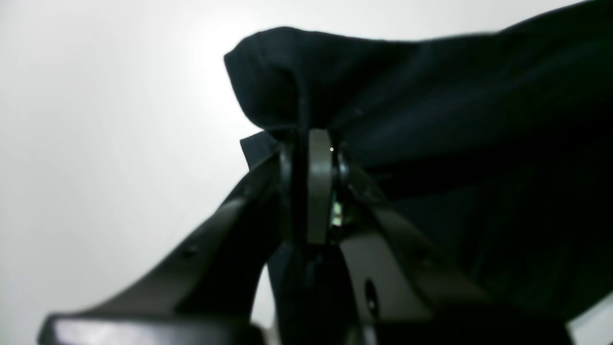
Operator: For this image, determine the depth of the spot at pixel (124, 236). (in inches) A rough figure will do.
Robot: 8 in
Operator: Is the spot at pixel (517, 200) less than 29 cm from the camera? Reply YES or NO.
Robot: YES
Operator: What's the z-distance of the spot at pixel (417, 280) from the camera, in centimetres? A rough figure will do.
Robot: 5 cm
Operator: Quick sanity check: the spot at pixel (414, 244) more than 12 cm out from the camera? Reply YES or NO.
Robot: NO
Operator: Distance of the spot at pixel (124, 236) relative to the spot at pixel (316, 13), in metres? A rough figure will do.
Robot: 0.23 m
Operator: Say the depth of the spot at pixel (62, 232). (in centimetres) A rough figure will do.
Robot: 21 cm
